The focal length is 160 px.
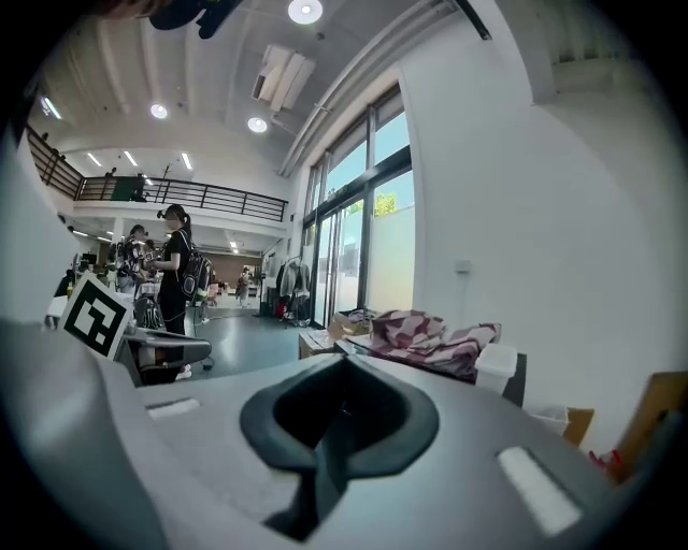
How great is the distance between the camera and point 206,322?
2.574 meters

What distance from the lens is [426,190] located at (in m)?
1.211

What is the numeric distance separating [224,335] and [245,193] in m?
3.909

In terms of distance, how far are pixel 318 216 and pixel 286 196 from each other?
7.076 feet

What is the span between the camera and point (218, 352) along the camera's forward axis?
1677mm

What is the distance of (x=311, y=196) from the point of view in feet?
13.989

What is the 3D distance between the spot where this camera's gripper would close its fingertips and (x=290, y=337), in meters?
2.908

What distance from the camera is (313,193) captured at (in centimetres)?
421.3

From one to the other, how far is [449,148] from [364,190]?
145.1 cm

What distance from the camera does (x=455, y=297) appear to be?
976 millimetres

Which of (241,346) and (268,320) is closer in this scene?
(241,346)

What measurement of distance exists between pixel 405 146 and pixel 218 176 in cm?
491.6

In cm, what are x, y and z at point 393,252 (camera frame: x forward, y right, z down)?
(183.5, 56.0, -22.9)

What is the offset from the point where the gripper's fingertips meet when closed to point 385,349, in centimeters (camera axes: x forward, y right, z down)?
(42.4, 14.6, 22.0)

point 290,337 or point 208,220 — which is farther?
point 208,220

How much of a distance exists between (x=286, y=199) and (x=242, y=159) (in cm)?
190.5

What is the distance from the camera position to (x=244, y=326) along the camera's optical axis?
112.32 inches

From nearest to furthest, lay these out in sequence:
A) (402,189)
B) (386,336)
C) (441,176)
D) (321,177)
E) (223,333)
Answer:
(386,336)
(441,176)
(402,189)
(223,333)
(321,177)

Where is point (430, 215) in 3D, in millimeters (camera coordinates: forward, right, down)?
(1175, 679, -461)

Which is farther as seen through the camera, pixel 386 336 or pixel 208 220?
pixel 208 220

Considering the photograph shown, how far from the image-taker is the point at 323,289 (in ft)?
10.335

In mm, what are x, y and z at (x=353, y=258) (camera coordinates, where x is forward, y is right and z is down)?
(2472, 109, -219)

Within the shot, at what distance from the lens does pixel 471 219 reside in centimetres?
91.3

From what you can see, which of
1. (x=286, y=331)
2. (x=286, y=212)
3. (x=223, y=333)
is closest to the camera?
(x=223, y=333)

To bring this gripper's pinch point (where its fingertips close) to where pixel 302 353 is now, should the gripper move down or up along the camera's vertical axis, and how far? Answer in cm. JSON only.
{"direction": "down", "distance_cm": 80.2}

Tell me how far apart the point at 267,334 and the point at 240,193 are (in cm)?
400.0

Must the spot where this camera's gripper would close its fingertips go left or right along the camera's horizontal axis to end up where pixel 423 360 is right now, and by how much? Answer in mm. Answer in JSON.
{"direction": "right", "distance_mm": 224}
